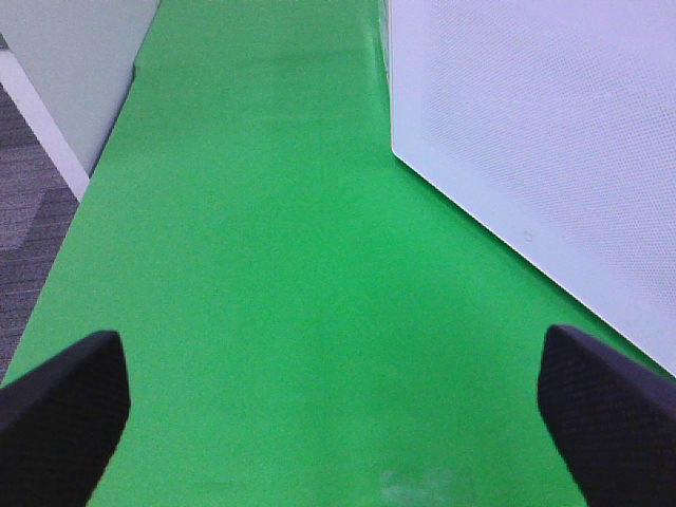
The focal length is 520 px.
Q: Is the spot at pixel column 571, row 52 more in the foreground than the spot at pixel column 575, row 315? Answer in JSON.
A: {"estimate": true}
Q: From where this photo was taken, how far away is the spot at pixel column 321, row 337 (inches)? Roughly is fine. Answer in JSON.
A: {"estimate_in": 17}
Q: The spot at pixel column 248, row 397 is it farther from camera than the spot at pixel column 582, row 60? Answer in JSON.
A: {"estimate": true}
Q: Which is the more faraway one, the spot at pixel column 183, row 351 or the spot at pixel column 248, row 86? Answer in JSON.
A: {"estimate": "spot at pixel column 248, row 86"}
